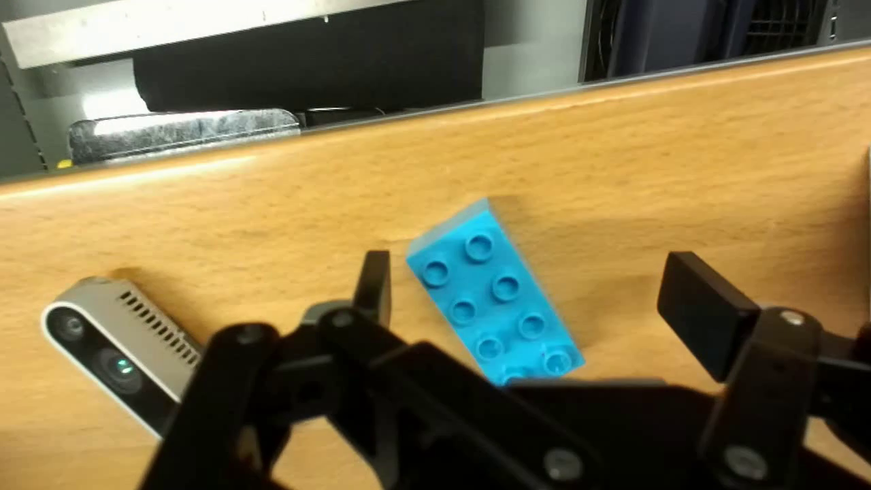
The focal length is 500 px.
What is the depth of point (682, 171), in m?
0.171
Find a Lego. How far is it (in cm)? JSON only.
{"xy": [493, 300], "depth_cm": 17.5}
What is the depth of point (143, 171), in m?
0.186
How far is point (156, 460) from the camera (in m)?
0.075
